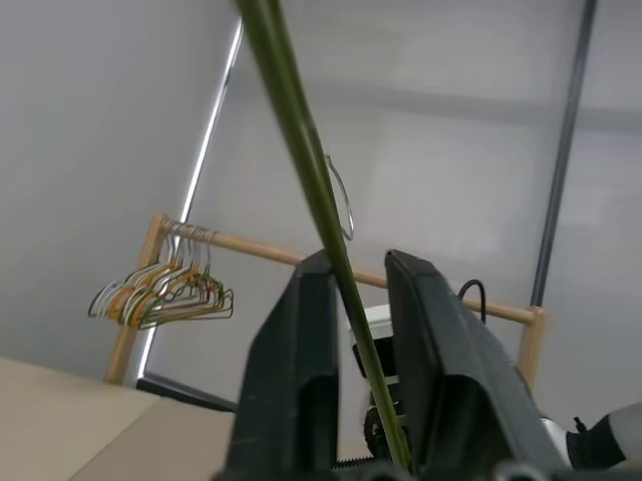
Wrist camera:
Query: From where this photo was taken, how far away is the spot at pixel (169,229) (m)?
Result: Roughly 0.796 m.
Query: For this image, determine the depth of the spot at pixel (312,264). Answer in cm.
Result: I'd say 8.4 cm.
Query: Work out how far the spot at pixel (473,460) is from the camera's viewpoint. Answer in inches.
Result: Around 2.6 in.
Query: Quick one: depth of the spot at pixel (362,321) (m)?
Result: About 0.092 m from the camera.
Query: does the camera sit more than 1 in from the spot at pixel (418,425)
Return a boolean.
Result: true
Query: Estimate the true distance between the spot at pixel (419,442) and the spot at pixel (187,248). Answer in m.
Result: Around 0.791 m, point to point.
